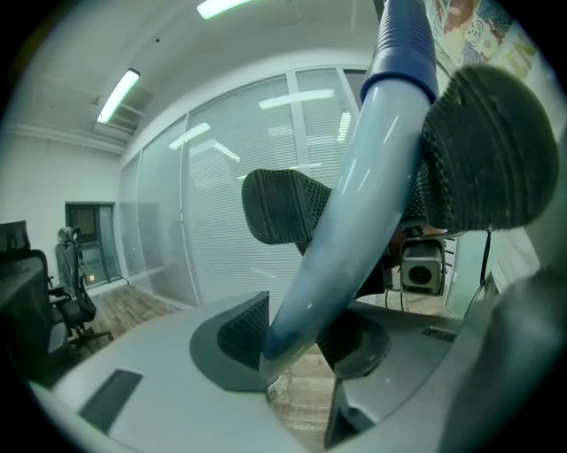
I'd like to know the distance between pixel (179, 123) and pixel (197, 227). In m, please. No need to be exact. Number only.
1.38

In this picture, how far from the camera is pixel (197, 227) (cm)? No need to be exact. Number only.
115

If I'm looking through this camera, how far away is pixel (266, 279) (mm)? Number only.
1048

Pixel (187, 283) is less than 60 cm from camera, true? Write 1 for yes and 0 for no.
0

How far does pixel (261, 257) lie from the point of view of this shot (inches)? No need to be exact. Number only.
41

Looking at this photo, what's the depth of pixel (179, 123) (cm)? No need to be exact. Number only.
113

